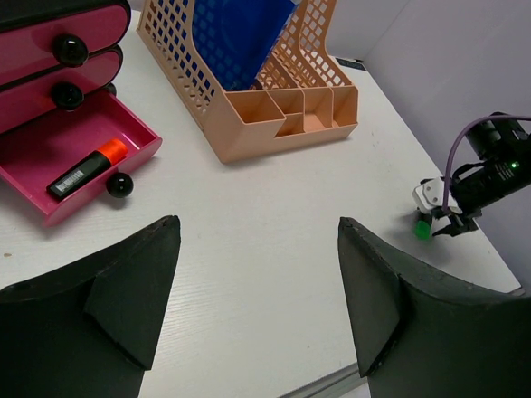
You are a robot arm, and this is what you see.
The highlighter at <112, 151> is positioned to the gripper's left.
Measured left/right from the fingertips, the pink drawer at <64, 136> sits 25.0 cm to the left.
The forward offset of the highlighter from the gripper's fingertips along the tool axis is 22.3 cm.
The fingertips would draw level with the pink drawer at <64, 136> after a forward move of 23.9 cm.
